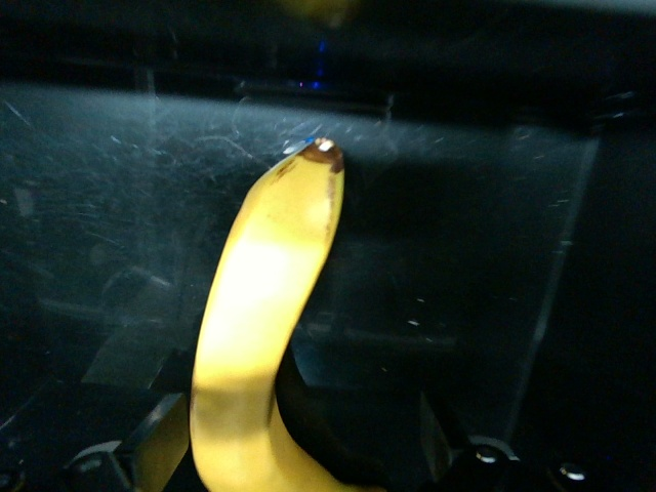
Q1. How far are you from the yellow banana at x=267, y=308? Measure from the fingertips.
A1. 0.048 m

